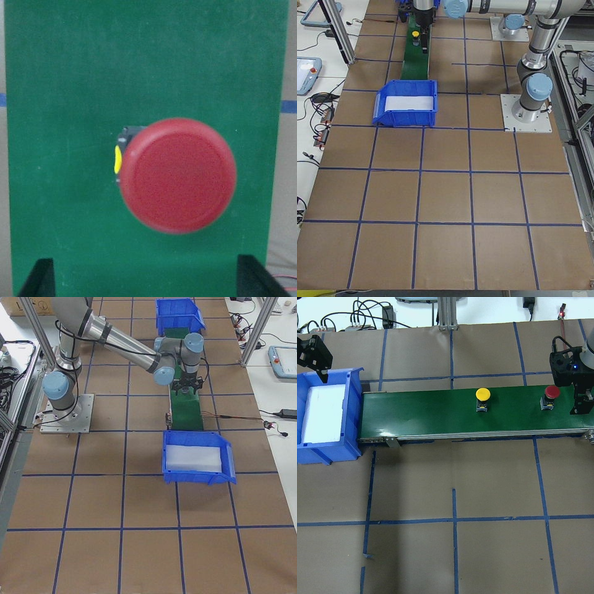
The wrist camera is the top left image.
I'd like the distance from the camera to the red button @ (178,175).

5.4 inches.

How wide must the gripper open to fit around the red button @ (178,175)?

2.2 inches.

